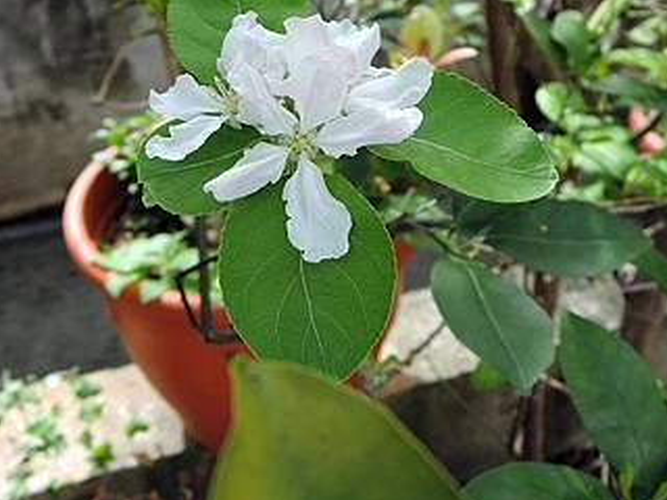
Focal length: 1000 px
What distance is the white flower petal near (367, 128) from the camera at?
0.239m
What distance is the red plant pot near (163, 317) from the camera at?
0.543m
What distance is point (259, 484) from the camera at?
0.155m
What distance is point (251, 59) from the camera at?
0.241m
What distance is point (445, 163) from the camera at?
0.248m
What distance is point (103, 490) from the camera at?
0.598m
